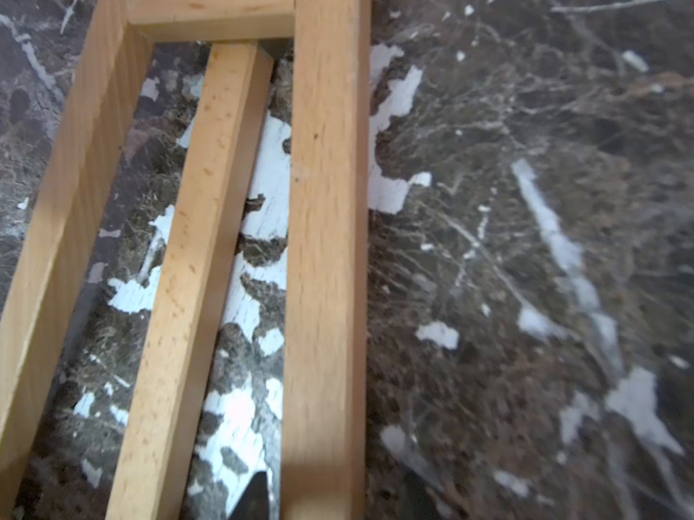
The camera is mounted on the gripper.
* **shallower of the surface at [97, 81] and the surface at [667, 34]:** The surface at [667, 34].
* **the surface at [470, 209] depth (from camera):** 115 millimeters.
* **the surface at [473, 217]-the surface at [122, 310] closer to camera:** The surface at [473, 217].
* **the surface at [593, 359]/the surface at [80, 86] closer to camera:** The surface at [593, 359].
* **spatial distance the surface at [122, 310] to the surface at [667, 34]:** 196 millimeters.
